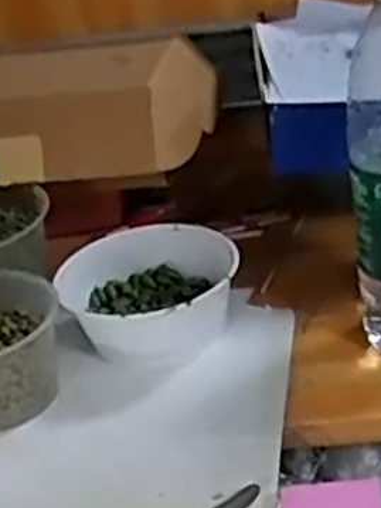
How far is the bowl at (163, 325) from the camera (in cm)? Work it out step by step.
Edges: (52, 282), (232, 282)
Actual size ≈ 17.1 cm
Apparent size = 232 − 52 = 180 px
Focal length ≈ 870 px
Depth = focal length × actual size ÷ apparent size = 870 × 17.1 ÷ 180 = 82.7 cm
